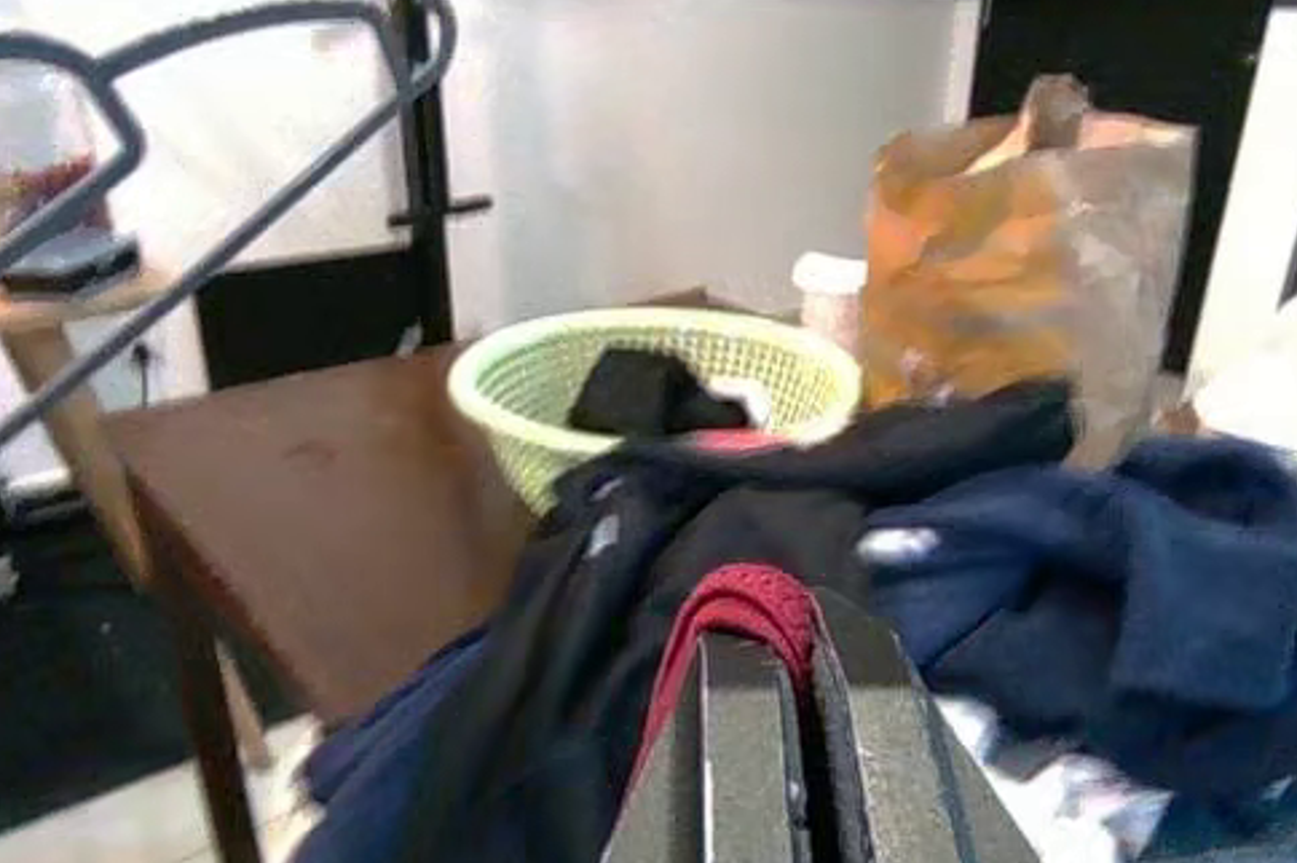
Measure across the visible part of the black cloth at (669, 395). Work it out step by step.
True size ≈ 11.4 cm
Edges: (582, 387), (737, 402)
Apparent size = √((737 - 582)² + (402 - 387)²) = 156 px
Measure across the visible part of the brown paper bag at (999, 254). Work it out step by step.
True size ≈ 20.8 cm
Edges: (869, 229), (1172, 288)
Apparent size = √((1172 - 869)² + (288 - 229)²) = 309 px
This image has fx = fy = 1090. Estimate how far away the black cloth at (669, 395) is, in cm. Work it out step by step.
Depth = focal length · true size / apparent size = 1090 · 11.4 / 156 = 79.7 cm
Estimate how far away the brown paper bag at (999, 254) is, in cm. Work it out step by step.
Depth = focal length · true size / apparent size = 1090 · 20.8 / 309 = 73.4 cm
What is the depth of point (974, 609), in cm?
34.5
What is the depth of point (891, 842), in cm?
7.4
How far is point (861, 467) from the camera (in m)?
0.388
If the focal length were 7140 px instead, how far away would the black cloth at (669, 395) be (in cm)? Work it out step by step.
Depth = focal length · true size / apparent size = 7140 · 11.4 / 156 = 521.8 cm
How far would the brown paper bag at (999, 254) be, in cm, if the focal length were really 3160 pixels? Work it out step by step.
Depth = focal length · true size / apparent size = 3160 · 20.8 / 309 = 212.7 cm
